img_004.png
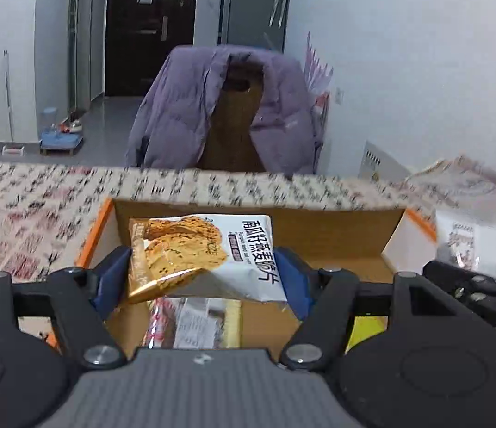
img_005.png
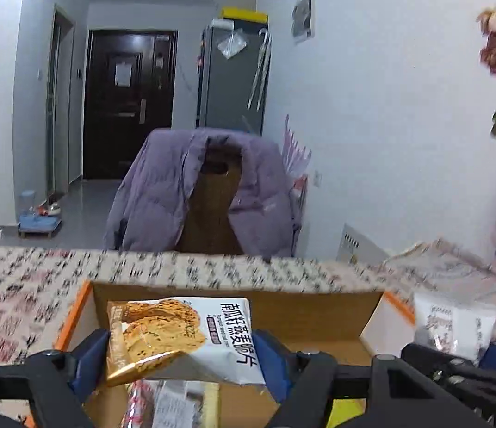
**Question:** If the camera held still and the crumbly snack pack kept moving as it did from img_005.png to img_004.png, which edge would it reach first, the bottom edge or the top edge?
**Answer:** the top edge

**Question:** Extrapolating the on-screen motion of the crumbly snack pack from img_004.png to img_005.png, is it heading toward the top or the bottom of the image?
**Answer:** the bottom

